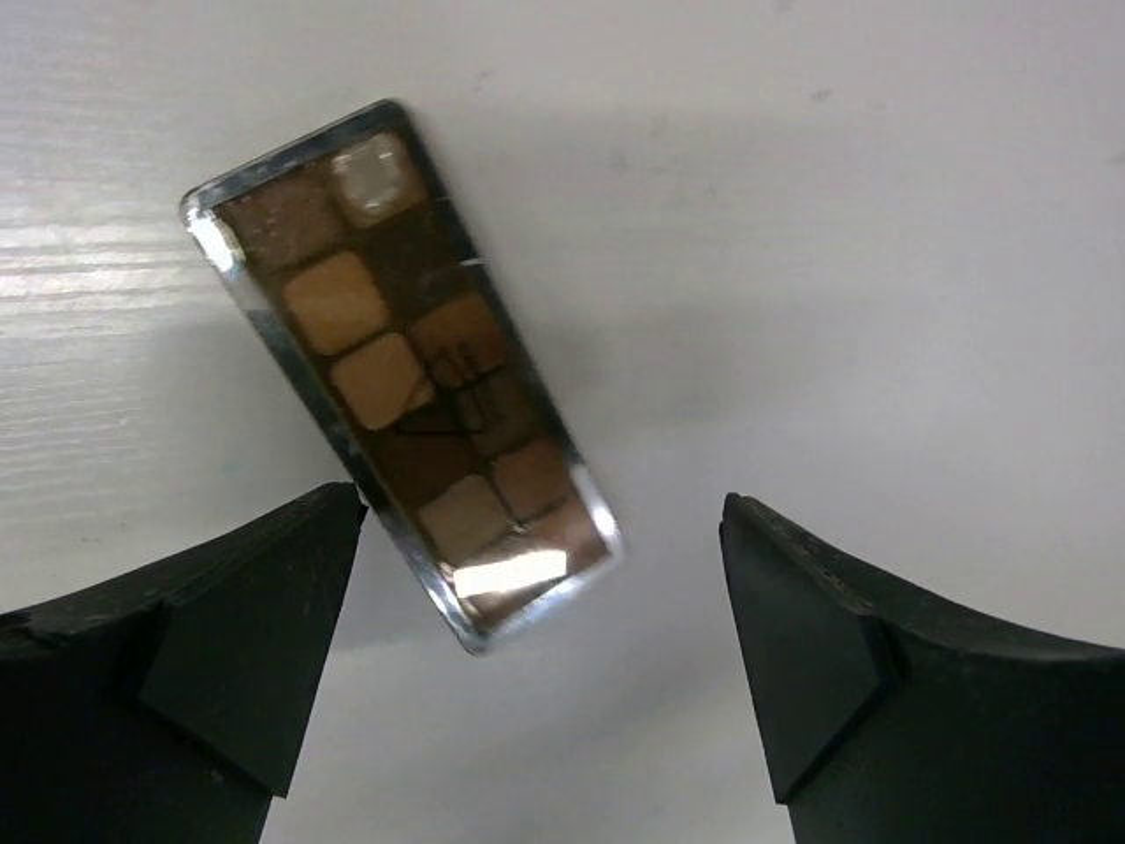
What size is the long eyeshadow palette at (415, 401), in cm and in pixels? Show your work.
Physical size ≈ 13.2 cm
Opposite edges: (285, 147), (528, 621)
Size in the image = √((528 - 285)² + (621 - 147)²) = 533 px
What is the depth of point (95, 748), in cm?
6.9
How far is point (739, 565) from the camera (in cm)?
13.2
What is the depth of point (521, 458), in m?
0.180
